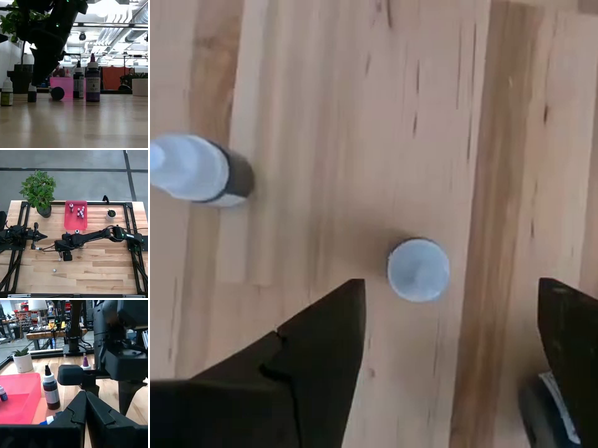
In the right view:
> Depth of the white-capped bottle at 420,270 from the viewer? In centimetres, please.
11.1
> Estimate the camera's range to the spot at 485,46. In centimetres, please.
14.6
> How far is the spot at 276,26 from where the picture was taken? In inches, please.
5.7
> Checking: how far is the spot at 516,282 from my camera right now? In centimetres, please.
14.5
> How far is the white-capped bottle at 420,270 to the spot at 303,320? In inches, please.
1.6
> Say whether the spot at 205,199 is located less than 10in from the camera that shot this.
Yes
